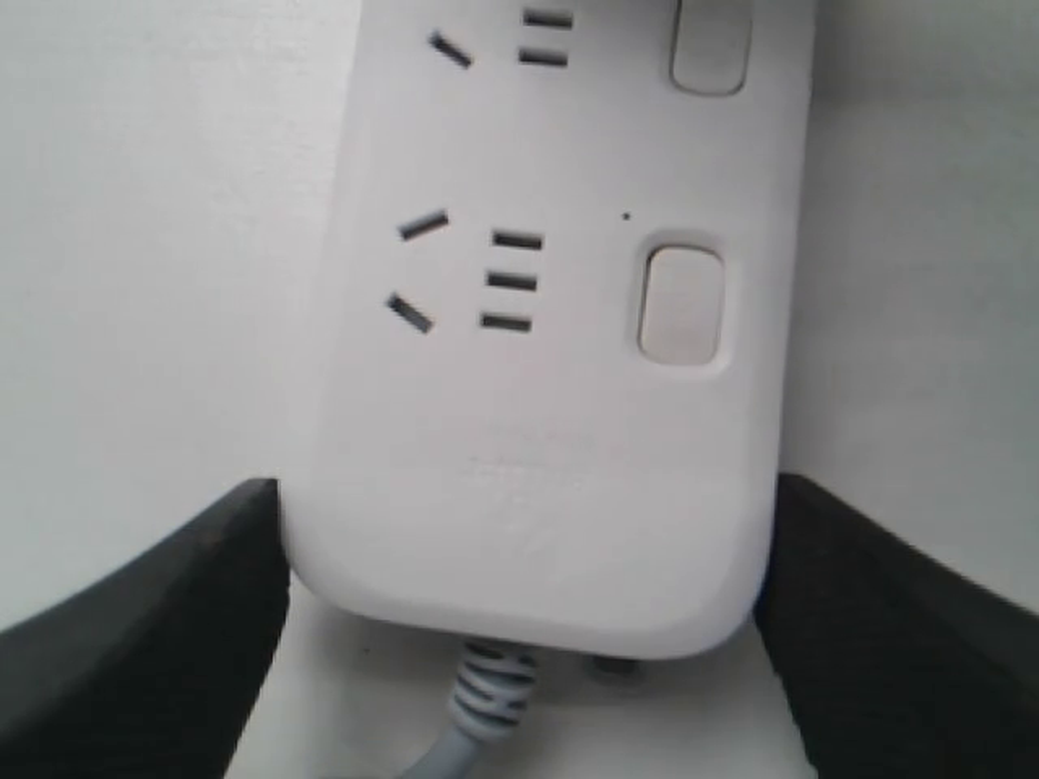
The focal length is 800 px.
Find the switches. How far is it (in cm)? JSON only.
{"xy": [681, 305], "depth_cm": 11.0}
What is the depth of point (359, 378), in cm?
10.7
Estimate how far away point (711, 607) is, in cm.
10.2
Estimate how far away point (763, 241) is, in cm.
11.1
